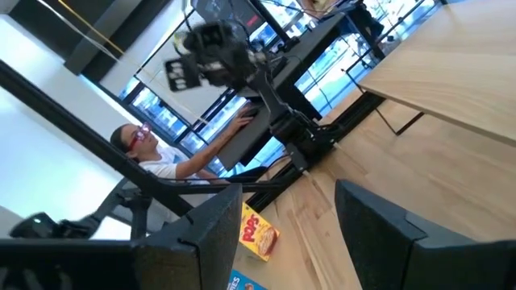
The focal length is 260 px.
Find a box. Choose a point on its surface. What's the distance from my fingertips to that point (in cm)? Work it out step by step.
Where the fingertips would meet: pixel (288, 189), depth ≈ 10.9 cm
Box: pixel (259, 233), depth ≈ 57.5 cm
Ahead = object depth - fingertip depth = 57.5 - 10.9 = 46.6 cm
Right of the fingertips ≈ -1.9 cm
Down from the fingertips ≈ 17.5 cm
Distance = √(ahead² + right² + down²) = √(46.6² + (-1.9)² + 17.5²) = 49.8 cm
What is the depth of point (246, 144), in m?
1.060
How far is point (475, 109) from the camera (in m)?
0.262
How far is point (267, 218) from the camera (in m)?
0.692
